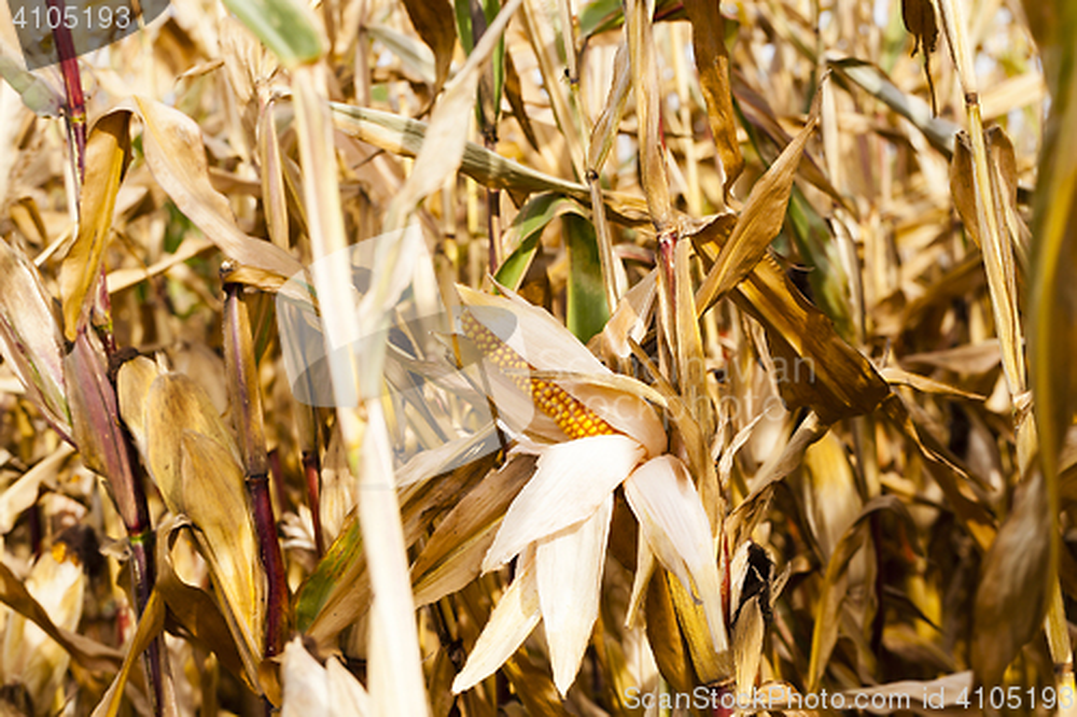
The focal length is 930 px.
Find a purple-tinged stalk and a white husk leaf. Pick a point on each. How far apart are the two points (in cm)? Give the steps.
Purple-tinged stalk: at (100, 382), depth ≈ 87.9 cm
White husk leaf: at (679, 532), depth ≈ 67.9 cm
Offset across the image ≈ 52.7 cm
Depth offset = 87.9 − 67.9 = 20.0 cm
Distance = √(offset across the image² + depth offset²) = √(52.7² + 20.0²) = 56.4 cm
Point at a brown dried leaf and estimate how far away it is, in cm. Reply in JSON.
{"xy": [95, 216], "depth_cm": 83.3}
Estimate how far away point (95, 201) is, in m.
0.835
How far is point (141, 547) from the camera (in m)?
0.906
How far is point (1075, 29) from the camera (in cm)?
46.4
